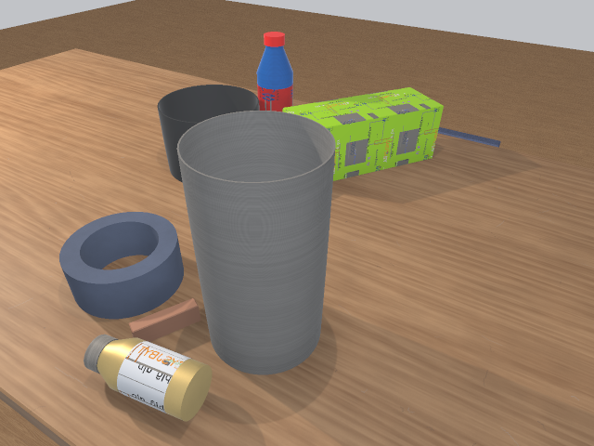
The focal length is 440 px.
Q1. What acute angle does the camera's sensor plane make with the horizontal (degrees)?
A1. approximately 53 degrees

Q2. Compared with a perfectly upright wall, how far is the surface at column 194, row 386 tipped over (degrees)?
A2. approximately 1 degree

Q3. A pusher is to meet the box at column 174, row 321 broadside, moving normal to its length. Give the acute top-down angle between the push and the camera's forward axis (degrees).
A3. approximately 31 degrees

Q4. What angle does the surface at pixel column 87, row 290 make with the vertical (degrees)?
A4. approximately 0 degrees

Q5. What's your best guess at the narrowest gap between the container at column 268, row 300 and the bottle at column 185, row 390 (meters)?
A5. approximately 0.02 meters

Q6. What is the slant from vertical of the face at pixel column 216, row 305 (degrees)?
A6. approximately 1 degree

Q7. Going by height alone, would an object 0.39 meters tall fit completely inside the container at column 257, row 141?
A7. nope

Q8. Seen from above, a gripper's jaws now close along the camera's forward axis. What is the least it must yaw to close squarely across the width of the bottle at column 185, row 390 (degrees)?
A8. approximately 22 degrees

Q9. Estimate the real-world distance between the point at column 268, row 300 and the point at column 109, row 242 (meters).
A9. approximately 0.24 meters

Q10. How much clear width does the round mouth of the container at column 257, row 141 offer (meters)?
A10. approximately 0.11 meters

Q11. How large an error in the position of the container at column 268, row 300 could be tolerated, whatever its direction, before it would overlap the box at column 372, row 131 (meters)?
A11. approximately 0.20 meters

